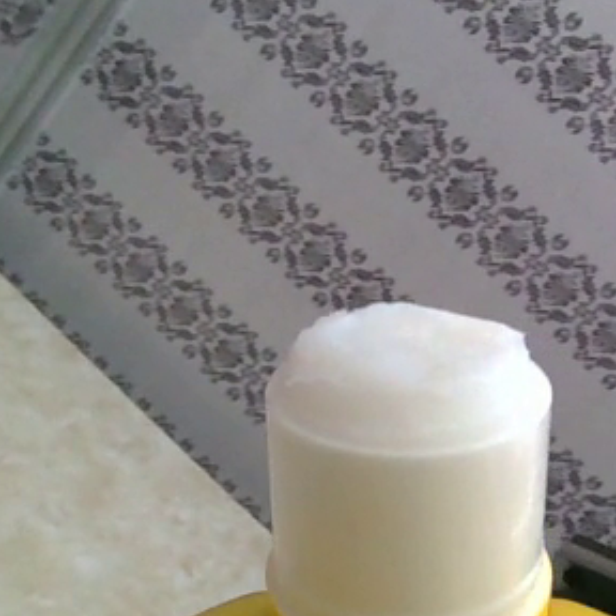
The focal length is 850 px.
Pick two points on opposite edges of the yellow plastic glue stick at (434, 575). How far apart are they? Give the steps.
True span ~ 2.5 cm
Edge pixels: (268, 575), (548, 575)
Apparent span = 548 - 268 = 280 px
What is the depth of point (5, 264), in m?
0.842
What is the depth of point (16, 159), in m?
0.810
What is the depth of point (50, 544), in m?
0.591
